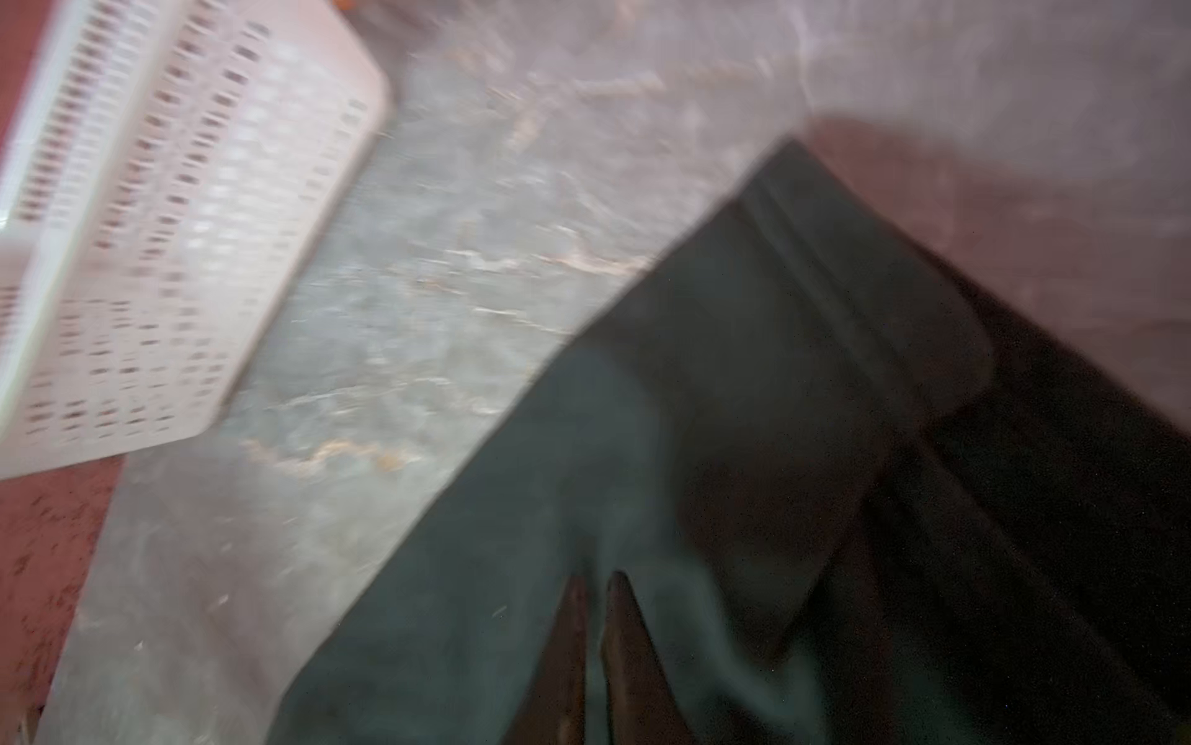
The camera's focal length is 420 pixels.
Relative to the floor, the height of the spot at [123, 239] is 9 centimetres.
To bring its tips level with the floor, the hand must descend 5 centimetres.
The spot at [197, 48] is 9 centimetres above the floor.
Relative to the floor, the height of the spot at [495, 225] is 0 centimetres.
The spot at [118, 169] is 10 centimetres above the floor.
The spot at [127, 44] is 11 centimetres above the floor.
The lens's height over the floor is 14 centimetres.
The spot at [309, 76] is 5 centimetres above the floor.
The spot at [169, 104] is 9 centimetres above the floor.
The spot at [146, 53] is 10 centimetres above the floor.
